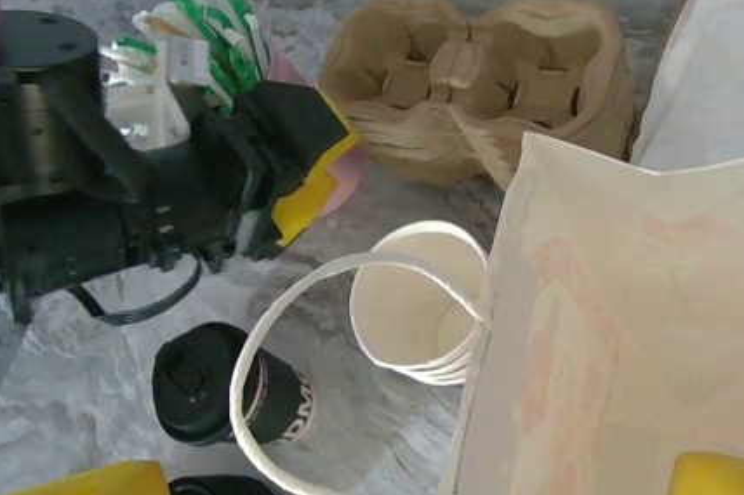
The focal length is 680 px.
> Can you tell me which way the gripper should slide sideways to avoid the takeout coffee seen at <211, 389>?
right
> Imagine someone sliding the takeout coffee seen at <211, 389> over to the white paper bag seen at <654, 389>. Right or left, in the image?
right
> Is the gripper's fingertip position short of the takeout coffee seen at <211, 389> after moving 0.2 m forward? Answer yes or no.
yes
